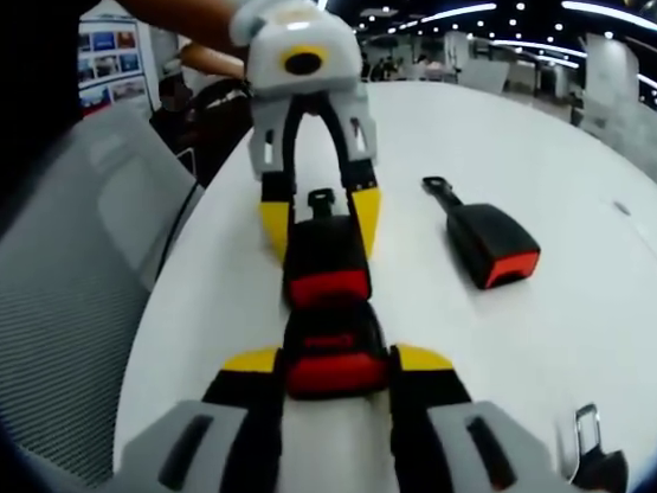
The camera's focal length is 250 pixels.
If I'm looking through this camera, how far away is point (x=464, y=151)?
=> 32.1 cm
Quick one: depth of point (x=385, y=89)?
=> 99.8 cm
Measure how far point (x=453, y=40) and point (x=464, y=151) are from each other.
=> 628.6 cm
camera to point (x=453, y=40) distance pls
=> 370.2 cm
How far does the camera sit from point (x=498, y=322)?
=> 12.2 cm
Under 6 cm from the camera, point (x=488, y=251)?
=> no
